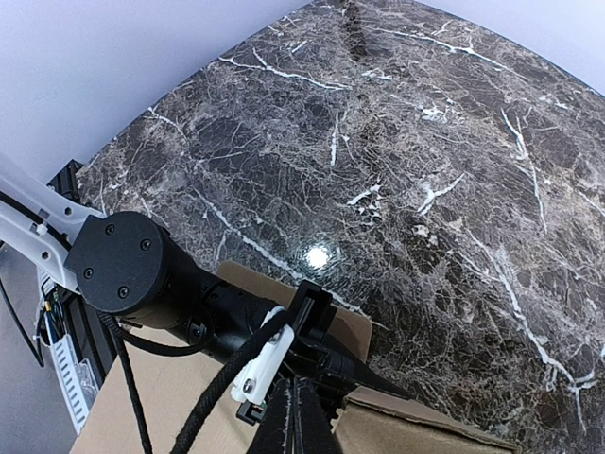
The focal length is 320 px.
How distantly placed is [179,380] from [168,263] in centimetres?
19.4

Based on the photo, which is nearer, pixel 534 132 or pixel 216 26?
pixel 534 132

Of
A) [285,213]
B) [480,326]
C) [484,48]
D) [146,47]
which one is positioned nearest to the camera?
[480,326]

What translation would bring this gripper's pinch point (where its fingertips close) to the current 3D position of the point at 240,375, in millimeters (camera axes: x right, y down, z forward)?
(-25, 16, 45)

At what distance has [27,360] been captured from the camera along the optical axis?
34.7 cm

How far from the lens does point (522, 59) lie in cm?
35.5

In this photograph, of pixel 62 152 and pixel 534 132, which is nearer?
pixel 534 132

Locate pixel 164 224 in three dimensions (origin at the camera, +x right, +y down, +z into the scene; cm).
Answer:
(-16.3, -0.4, 38.5)

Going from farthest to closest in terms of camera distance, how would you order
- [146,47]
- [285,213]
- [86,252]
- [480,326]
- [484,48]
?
[146,47], [484,48], [285,213], [480,326], [86,252]

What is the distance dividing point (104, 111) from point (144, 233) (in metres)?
0.522

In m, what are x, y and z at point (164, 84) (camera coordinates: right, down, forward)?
(-0.254, -0.280, 0.557)

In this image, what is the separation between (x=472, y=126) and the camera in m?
0.328

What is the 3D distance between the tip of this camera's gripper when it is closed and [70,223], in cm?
17.7

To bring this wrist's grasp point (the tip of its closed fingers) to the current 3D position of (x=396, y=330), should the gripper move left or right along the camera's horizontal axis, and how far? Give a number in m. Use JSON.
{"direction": "right", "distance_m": 0.088}

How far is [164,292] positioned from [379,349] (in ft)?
0.609

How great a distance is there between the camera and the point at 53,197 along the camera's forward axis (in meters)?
0.173

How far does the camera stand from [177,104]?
0.504m

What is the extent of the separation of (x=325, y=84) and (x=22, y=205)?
0.392 meters

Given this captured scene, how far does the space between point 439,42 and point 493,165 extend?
9.75 inches

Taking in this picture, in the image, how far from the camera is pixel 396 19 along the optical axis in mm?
464

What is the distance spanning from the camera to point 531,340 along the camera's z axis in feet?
0.712

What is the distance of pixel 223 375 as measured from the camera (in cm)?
11.0

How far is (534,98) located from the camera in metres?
0.321

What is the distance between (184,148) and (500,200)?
40.9 centimetres

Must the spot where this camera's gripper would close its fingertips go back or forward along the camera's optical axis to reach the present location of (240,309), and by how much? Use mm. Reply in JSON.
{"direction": "forward", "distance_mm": 102}

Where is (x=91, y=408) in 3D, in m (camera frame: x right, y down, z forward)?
(-0.240, 0.213, 0.291)

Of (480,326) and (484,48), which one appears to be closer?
(480,326)
